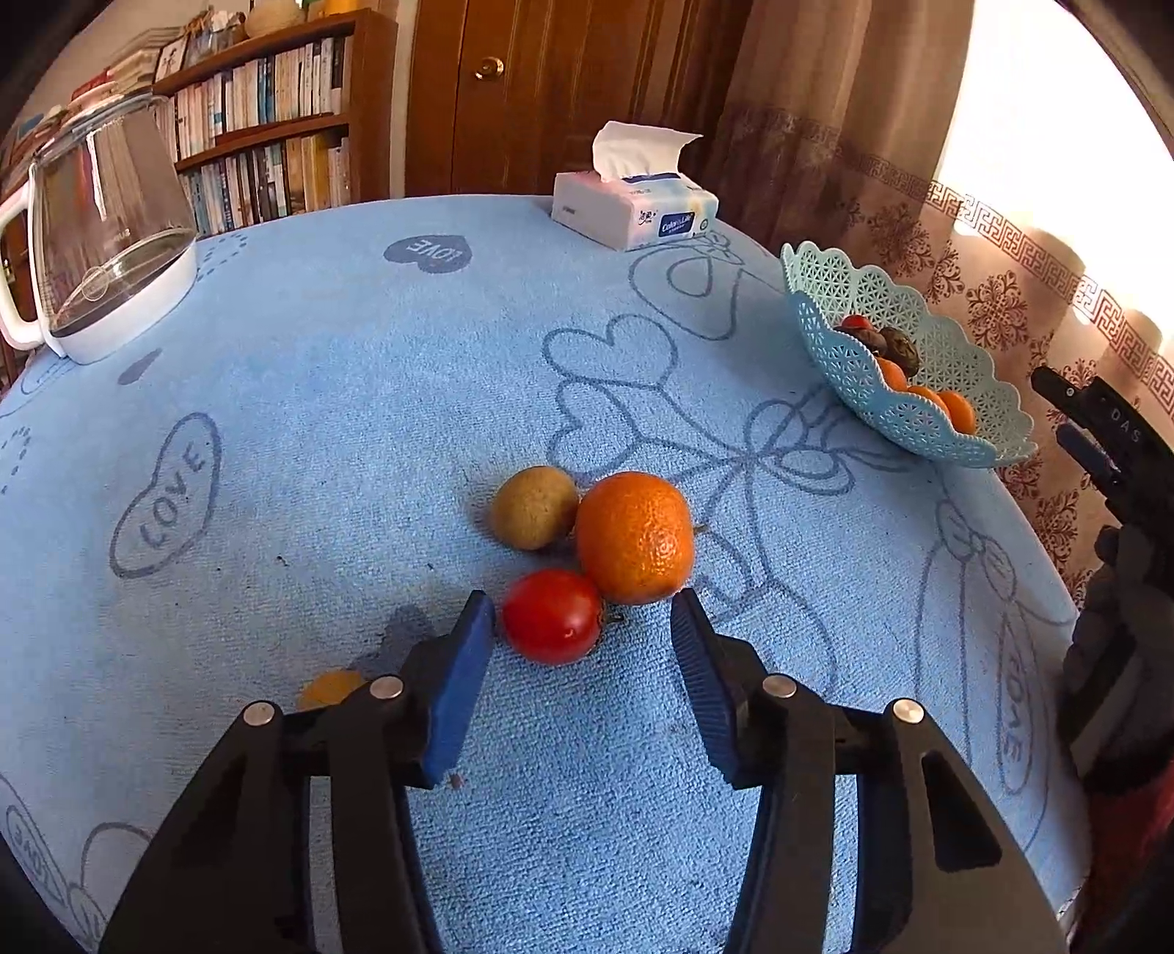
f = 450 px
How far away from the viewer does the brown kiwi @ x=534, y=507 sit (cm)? Its depth is about 13.2 cm.
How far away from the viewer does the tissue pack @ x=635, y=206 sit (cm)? Its depth is about 28.9 cm.
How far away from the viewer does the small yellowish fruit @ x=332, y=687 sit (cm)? Its depth is about 8.9 cm.
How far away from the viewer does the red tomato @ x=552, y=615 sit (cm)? Its depth is about 11.0 cm.
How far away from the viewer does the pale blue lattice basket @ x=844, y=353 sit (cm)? Its depth is about 18.5 cm.
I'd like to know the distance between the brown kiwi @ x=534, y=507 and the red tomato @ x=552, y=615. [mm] The distance is about 35 mm.
